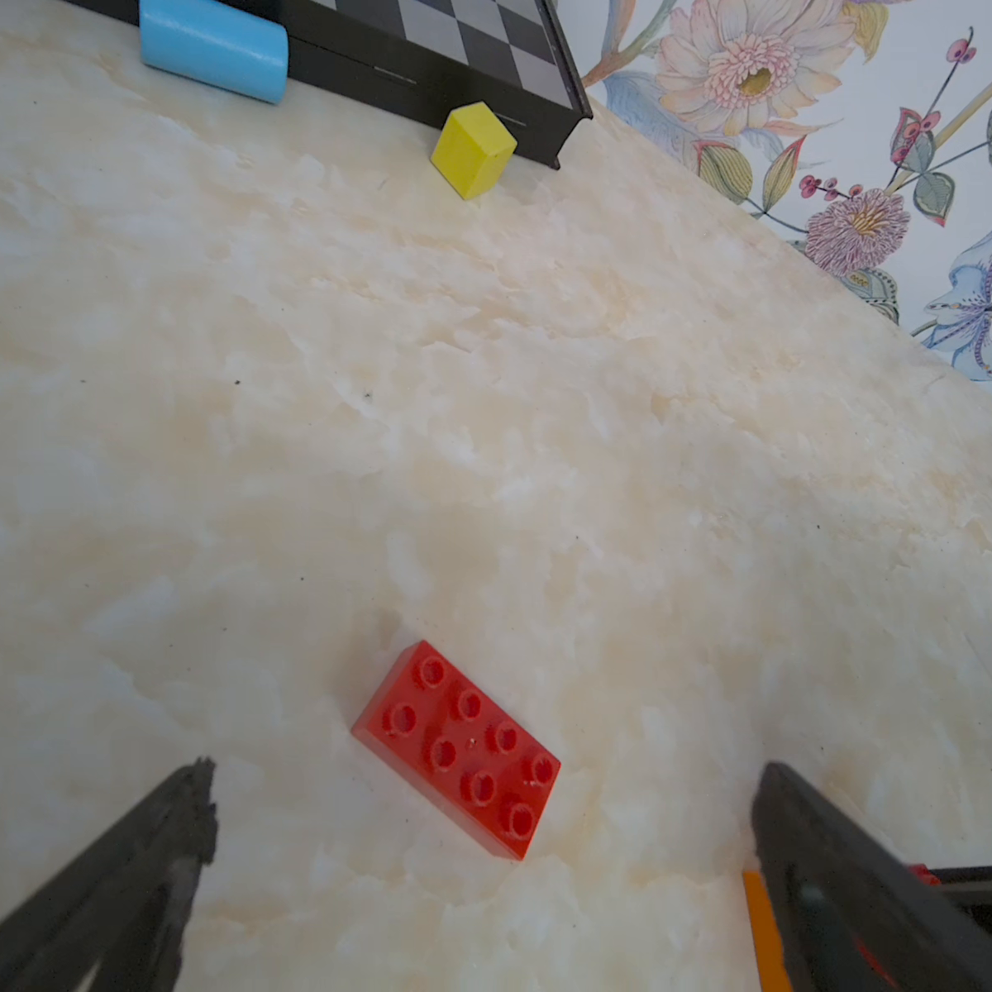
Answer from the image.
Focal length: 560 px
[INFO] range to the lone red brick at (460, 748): 18 centimeters
